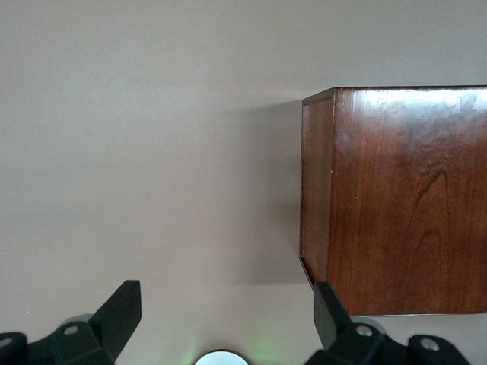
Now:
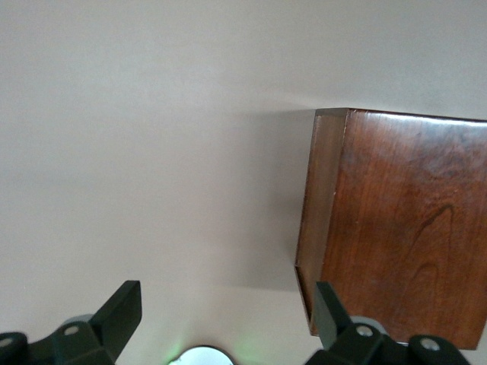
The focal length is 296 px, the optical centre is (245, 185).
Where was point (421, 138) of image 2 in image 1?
[407, 109]
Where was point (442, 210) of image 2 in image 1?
[436, 176]
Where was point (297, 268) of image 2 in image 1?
[302, 258]
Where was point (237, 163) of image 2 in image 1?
[231, 161]
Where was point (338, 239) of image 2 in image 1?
[340, 217]
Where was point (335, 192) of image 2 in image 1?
[331, 171]
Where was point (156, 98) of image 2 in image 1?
[145, 105]
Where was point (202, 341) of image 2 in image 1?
[216, 345]
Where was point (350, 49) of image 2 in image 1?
[328, 38]
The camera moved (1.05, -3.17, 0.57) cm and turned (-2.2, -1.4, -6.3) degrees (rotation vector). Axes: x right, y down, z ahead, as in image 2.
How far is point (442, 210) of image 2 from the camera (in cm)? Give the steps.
Match in image 1: (436, 176)
Lens distortion: small
With the camera's turn undone = (436, 176) rotated by (2.2, 1.4, 6.3) degrees = (447, 186)
Parallax in y = 186 − 210 = -24 px
Pixels from centre = 186 − 185 = 1 px
Depth = (focal length × move down − pixels from centre × move ahead) / parallax = (296 × (-3.17) − 1 × 0.57) / (-24) = (-938.32 − 0.57) / (-24) = -938.89 / (-24) = 39.1 cm
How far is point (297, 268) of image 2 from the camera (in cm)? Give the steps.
Match in image 1: (302, 258)
Lens distortion: small
With the camera's turn undone = (302, 258) rotated by (2.2, 1.4, 6.3) degrees = (301, 253)
Parallax in y = 253 − 268 = -15 px
Pixels from centre = 253 − 185 = 68 px
Depth = (focal length × move down − pixels from centre × move ahead) / parallax = (296 × (-3.17) − 68 × 0.57) / (-15) = (-938.32 − 38.76) / (-15) = -977.08 / (-15) = 65.1 cm
